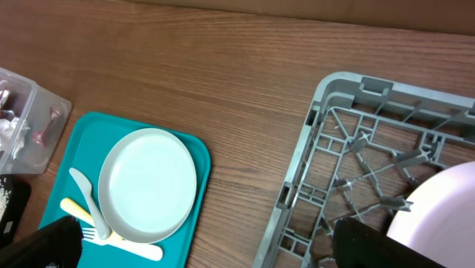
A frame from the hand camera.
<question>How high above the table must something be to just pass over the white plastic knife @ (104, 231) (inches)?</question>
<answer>1.3</answer>
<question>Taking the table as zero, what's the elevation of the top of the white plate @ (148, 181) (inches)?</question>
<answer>0.7</answer>
